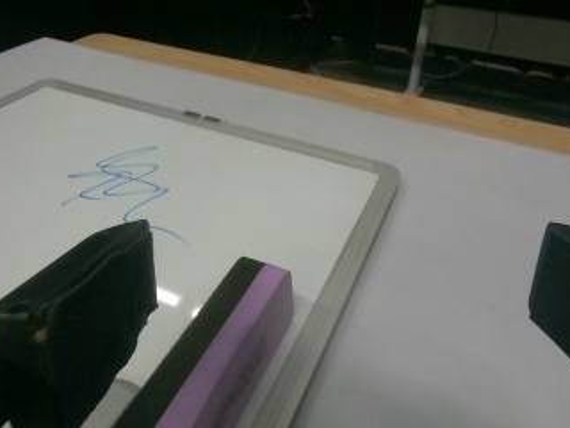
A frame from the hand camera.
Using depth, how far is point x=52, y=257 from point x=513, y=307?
31.7 cm
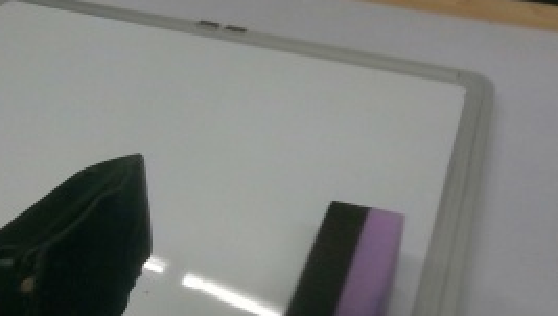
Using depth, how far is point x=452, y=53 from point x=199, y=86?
19.2 cm
